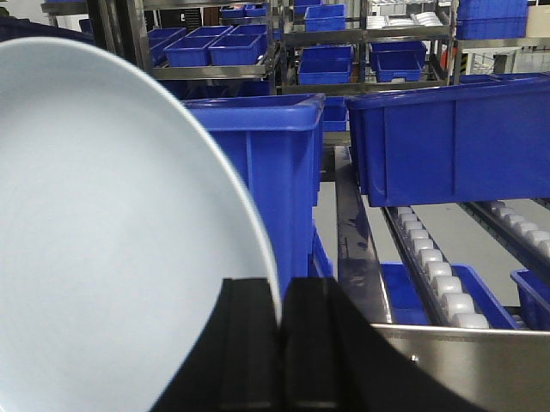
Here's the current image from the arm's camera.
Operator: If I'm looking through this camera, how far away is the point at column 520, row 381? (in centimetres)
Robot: 30 cm
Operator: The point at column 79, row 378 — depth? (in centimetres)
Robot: 16 cm
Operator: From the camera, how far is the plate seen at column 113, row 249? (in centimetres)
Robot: 16 cm
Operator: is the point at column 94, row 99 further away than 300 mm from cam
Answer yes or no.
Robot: No
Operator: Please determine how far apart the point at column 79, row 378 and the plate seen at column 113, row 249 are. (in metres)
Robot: 0.05 m
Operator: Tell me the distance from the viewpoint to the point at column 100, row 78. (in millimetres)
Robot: 146 mm
